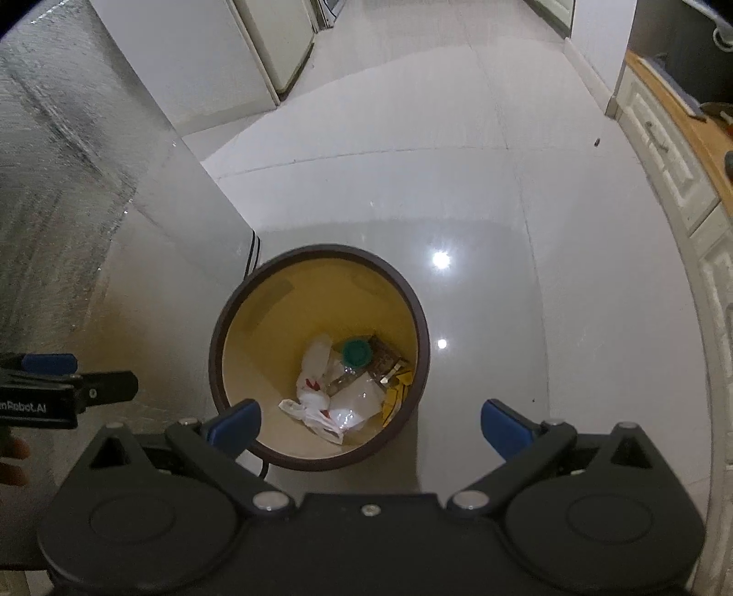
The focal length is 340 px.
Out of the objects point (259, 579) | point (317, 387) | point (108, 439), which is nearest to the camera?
point (259, 579)

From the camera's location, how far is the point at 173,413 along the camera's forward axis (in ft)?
1.52

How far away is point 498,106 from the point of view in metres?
0.79

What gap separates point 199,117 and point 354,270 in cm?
104.1

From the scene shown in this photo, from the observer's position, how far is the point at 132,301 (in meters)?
0.37

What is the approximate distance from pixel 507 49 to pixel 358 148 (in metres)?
0.80

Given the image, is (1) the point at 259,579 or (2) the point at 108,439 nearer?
(1) the point at 259,579

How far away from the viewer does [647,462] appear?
6.1cm

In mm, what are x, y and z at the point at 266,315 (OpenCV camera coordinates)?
(-148, -4, 445)

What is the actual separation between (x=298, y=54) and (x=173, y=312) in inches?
43.80

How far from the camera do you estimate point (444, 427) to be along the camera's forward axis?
21.18 inches

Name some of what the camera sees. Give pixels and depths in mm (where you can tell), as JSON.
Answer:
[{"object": "wooden counter", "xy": [696, 136]}, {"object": "green lid", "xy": [358, 352], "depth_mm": 579}, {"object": "glossy grey appliance wall", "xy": [69, 184]}]

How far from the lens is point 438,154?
0.75 metres

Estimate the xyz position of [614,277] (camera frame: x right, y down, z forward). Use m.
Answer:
(0.483, -0.083, 0.568)

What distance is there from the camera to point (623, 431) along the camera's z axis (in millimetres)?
73

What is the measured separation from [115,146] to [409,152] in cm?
64.9

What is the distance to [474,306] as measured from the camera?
1.974 feet

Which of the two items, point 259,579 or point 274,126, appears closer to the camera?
point 259,579
